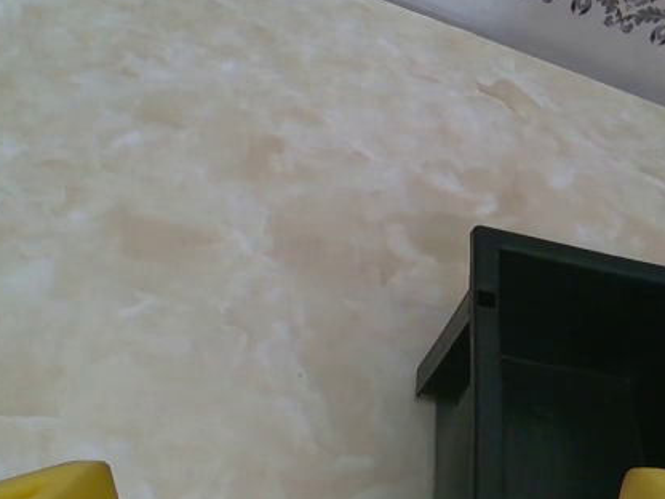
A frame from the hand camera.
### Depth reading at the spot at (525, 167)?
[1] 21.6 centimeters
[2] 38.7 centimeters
2

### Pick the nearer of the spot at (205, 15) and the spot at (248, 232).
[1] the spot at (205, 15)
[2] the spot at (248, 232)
2

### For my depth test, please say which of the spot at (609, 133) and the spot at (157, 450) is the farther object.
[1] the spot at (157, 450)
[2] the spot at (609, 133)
2

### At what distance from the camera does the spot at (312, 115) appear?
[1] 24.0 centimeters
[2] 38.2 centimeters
2

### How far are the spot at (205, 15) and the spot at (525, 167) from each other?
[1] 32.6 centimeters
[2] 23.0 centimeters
2

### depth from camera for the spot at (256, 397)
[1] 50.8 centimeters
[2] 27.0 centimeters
2

